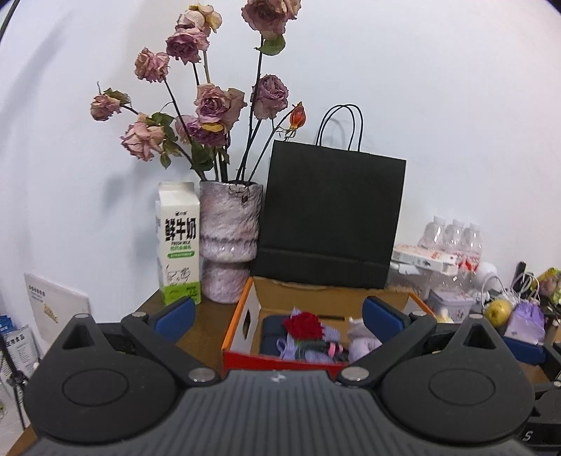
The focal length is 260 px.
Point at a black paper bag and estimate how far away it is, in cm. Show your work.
Position in the image: (330, 214)
Opposite edges: (317, 284), (341, 150)
Apparent size = sqrt((341 - 317)^2 + (284 - 150)^2) = 136 px
Physical size ≈ 25.3 cm
Distance from the camera = focal length * physical size / apparent size = 260 * 25.3 / 136 = 48.4 cm
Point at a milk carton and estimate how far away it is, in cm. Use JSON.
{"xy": [178, 208], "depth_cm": 43.0}
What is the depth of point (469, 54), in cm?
44.9
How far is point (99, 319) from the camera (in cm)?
68.3
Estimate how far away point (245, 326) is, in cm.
37.2
